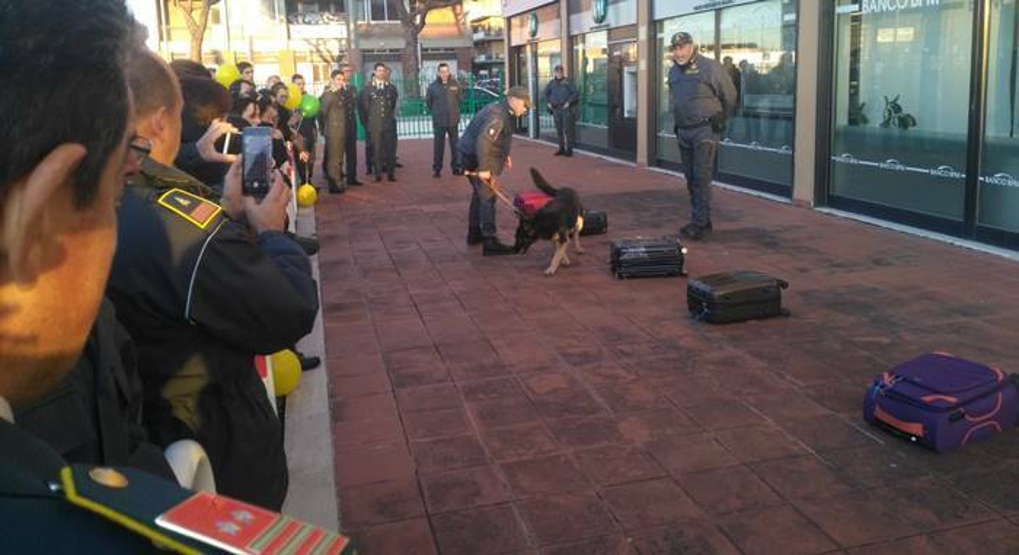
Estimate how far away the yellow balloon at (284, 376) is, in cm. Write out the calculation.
Endpoints: (283, 349), (290, 394)
Real size ~ 24.0 cm
Size in the image = sqrt((290 - 283)**2 + (394 - 349)**2) = 46 px
Focal length ~ 890 px
Depth = focal length * real size / size in the image = 890 * 24.0 / 46 = 464.3 cm
